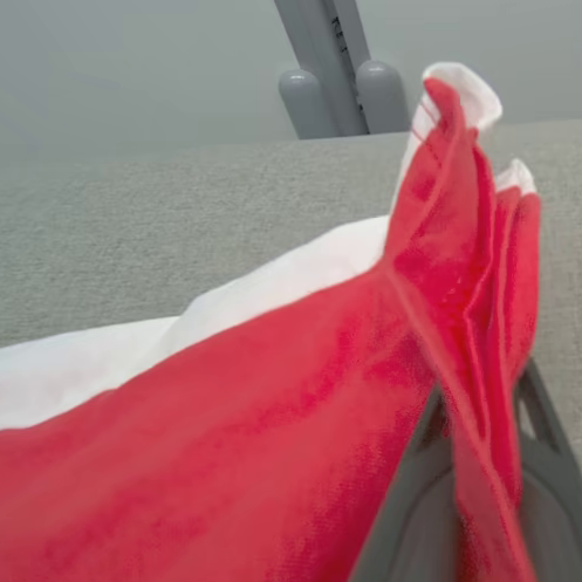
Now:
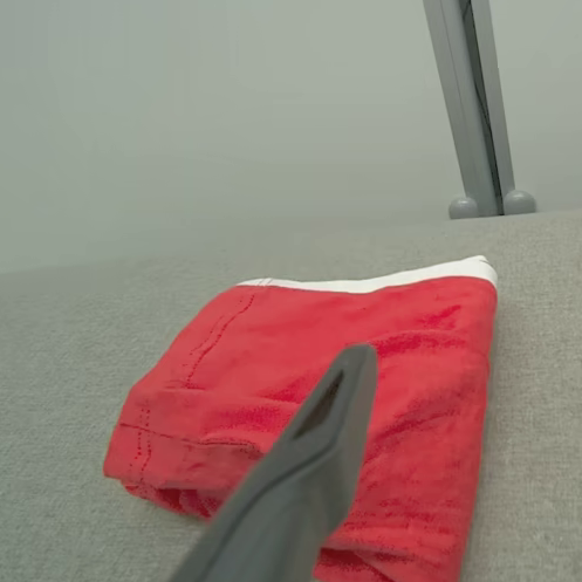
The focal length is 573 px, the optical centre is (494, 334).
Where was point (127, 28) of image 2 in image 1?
out of view
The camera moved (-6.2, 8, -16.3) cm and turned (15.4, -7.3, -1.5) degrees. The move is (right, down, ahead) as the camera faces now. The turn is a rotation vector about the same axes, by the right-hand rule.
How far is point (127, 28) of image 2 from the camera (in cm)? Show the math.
Match in image 1: out of view, so can't triangulate
Depth by eye ≈ 62.5 cm
